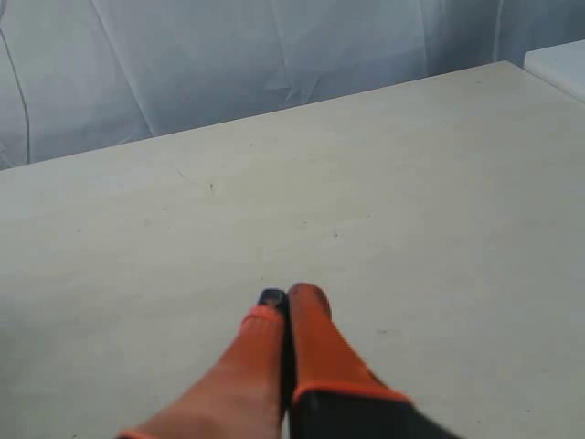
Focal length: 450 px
Depth of the spot at pixel x=244, y=209 from the viewer (centimeters)?

~47.3 cm

Checking: how far is the spot at pixel x=474, y=173 from my camera right now (centimeters)?

~44.5 cm

Which has the larger depth value, the spot at pixel x=79, y=238 or the spot at pixel x=86, y=41?

the spot at pixel x=86, y=41

Distance of the spot at pixel x=214, y=159 from the lens (centimeters)?

~57.9 cm

Camera-to-spot at pixel x=44, y=409 range (centimeters)?

~32.1 cm

